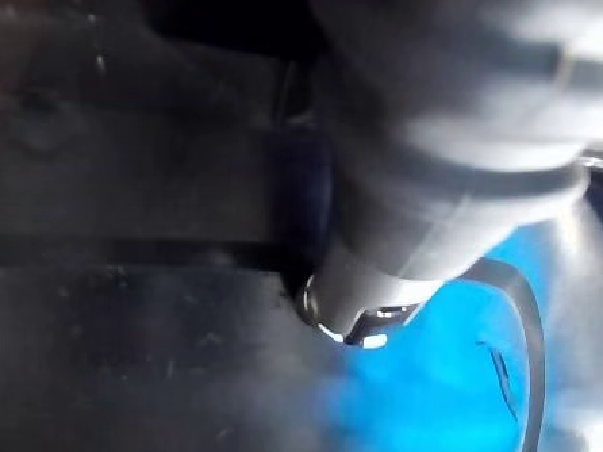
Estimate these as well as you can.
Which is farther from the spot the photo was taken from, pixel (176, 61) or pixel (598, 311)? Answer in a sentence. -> Of pixel (176, 61) and pixel (598, 311), the one sitting further away is pixel (598, 311).
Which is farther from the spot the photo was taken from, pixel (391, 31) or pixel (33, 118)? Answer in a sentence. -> Of pixel (391, 31) and pixel (33, 118), the one sitting further away is pixel (33, 118).
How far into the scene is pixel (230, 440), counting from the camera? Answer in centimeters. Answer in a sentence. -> Along the camera's viewing axis, pixel (230, 440) is 11.5 cm out.
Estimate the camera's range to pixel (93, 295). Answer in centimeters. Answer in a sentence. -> The camera sees pixel (93, 295) at a depth of 11.0 cm.
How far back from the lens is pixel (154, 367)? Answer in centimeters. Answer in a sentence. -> From the lens, pixel (154, 367) is about 11.2 cm away.
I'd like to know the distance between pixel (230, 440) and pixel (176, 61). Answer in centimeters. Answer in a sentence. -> The distance separating pixel (230, 440) and pixel (176, 61) is roughly 10.4 cm.
